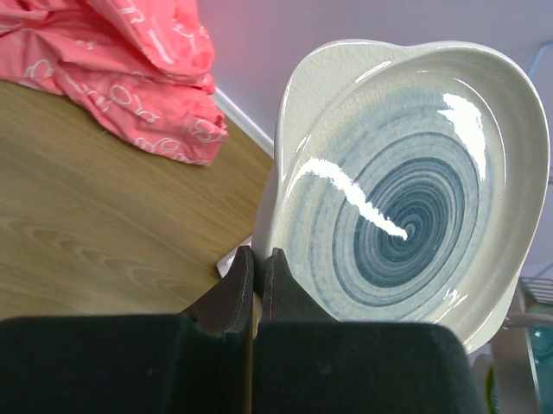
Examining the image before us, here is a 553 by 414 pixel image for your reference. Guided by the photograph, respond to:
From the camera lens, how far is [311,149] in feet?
0.464

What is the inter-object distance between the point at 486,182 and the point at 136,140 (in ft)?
1.263

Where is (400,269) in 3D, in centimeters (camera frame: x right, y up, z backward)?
(6.7, -3.2, -18.6)

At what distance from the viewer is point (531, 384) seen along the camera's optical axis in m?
0.279

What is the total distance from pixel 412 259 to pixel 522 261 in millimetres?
82

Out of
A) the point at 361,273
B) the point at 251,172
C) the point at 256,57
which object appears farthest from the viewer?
the point at 251,172

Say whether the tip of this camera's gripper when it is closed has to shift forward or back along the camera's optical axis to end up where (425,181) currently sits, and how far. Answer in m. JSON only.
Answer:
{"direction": "forward", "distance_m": 0.026}

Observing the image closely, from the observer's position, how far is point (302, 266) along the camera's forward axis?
0.516ft

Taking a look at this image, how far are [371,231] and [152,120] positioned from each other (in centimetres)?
33.9

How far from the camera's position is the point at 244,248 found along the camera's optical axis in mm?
137

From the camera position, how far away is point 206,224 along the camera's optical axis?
51.3 centimetres

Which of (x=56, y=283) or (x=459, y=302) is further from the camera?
(x=56, y=283)

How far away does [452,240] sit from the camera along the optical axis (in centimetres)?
19.8

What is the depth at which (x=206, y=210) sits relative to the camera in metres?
0.517

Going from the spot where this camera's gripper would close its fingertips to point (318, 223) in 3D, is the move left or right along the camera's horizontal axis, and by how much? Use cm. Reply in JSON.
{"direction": "right", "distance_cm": 2.4}

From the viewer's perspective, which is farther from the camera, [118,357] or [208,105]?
[208,105]

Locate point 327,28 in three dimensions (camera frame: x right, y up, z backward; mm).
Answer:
(67, 254, -464)

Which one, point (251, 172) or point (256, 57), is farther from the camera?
point (251, 172)

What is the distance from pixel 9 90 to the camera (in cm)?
34.6

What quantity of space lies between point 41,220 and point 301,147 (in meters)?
0.336

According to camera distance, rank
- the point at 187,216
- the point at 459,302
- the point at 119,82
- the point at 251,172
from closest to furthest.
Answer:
1. the point at 459,302
2. the point at 119,82
3. the point at 187,216
4. the point at 251,172

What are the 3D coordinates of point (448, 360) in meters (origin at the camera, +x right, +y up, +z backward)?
(0.016, -0.014, -0.031)

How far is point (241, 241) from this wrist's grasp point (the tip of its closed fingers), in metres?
0.419

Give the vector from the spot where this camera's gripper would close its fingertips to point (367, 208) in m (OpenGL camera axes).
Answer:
(0.050, 0.020, -0.016)

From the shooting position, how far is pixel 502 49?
44.5cm

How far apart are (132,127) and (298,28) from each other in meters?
0.265

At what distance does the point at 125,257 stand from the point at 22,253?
10.5cm
